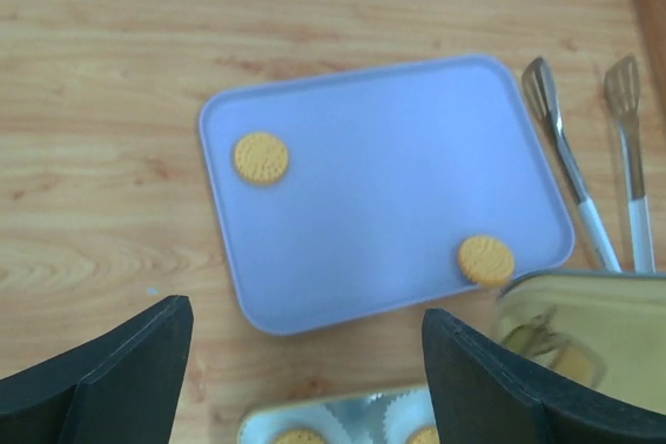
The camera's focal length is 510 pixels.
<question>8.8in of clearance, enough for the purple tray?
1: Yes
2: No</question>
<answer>2</answer>
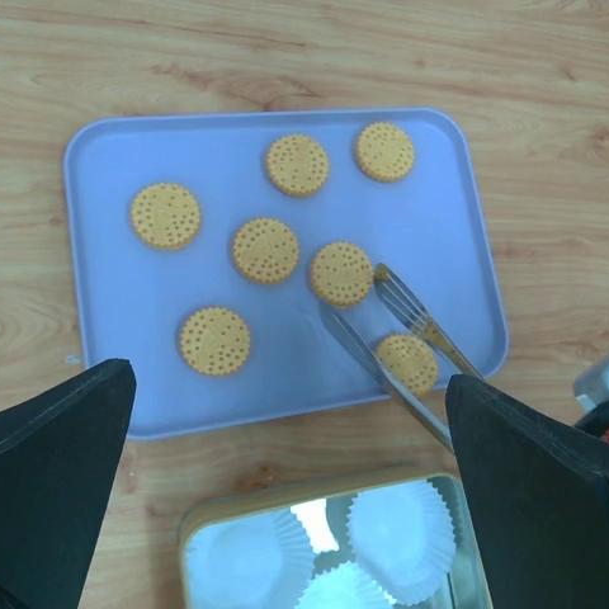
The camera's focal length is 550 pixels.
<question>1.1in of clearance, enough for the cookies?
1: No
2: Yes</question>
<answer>1</answer>
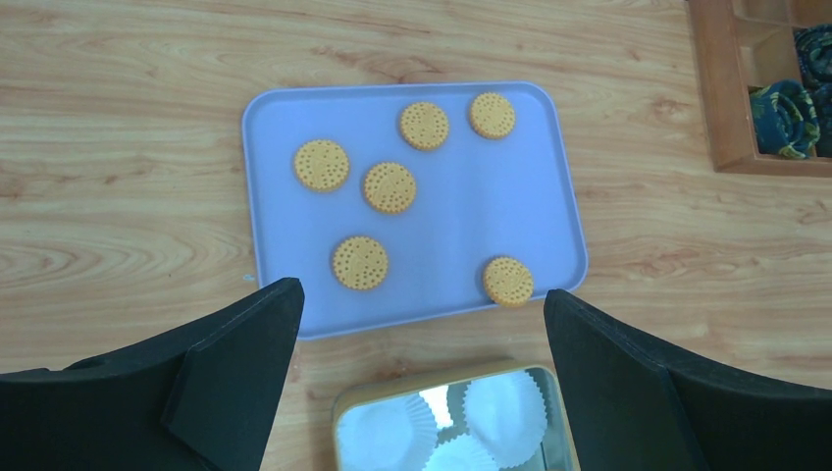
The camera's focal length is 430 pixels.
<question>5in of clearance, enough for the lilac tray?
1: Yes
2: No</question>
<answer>2</answer>
